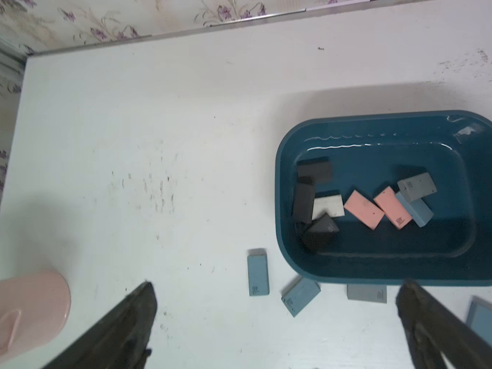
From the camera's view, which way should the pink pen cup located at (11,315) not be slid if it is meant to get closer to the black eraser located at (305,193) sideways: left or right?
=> Left
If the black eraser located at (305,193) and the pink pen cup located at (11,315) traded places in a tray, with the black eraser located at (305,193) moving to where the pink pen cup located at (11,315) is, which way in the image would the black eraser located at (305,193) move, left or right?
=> Left
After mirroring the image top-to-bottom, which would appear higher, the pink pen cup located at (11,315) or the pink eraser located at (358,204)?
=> The pink pen cup
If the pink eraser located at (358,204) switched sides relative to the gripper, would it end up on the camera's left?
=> Yes
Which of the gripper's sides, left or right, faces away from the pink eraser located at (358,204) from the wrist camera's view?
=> Left
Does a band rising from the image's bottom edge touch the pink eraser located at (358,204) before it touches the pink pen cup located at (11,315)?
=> No
